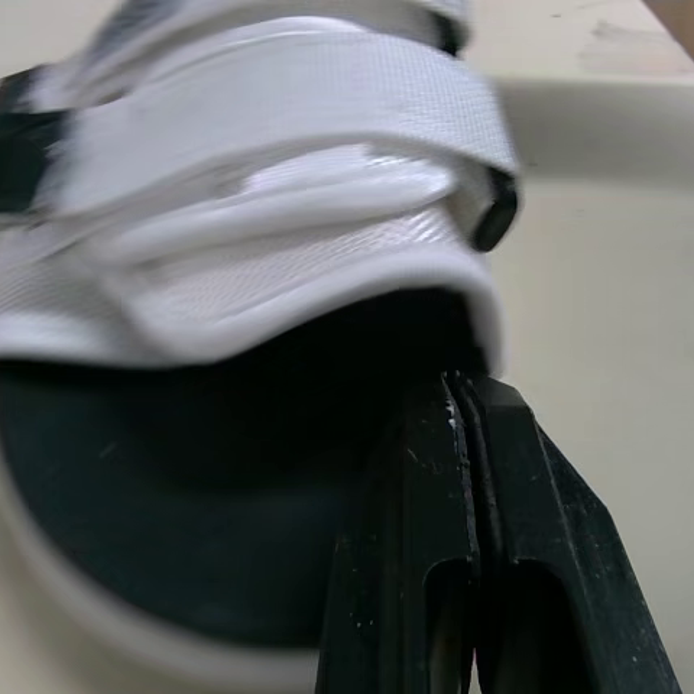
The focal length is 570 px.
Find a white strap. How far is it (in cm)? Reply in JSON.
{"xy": [256, 104], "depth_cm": 8.9}
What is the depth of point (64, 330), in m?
0.099
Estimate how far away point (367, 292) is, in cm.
8.0
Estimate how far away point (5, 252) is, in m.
0.104
